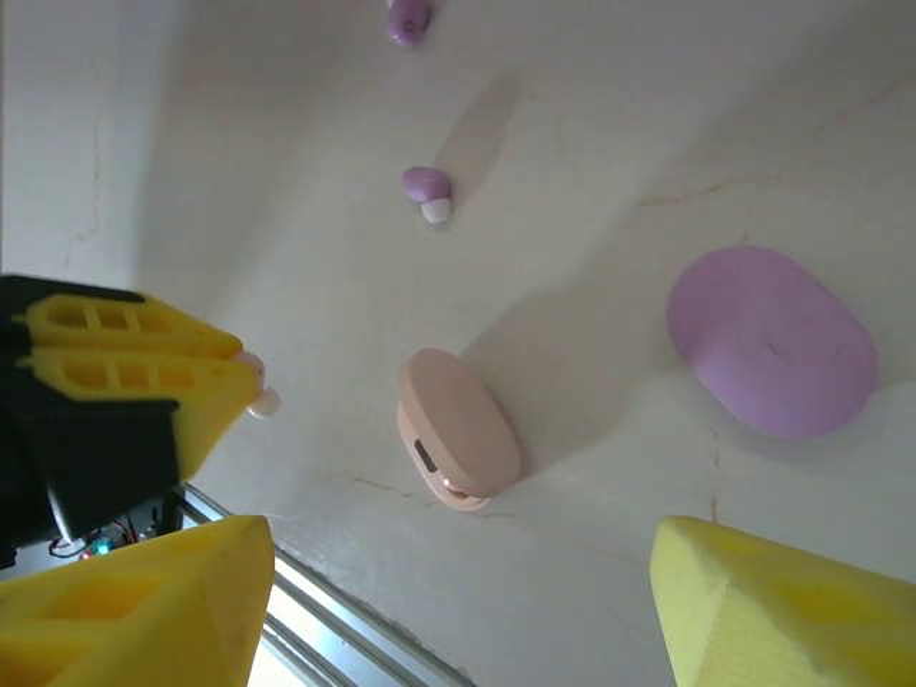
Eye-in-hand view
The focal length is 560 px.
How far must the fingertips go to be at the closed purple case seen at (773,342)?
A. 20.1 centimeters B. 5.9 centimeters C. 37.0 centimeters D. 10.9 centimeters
D
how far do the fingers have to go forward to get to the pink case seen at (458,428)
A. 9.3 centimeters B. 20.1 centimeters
A
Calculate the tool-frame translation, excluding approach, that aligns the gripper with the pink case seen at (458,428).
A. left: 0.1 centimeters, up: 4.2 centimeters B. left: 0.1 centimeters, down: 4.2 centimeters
B
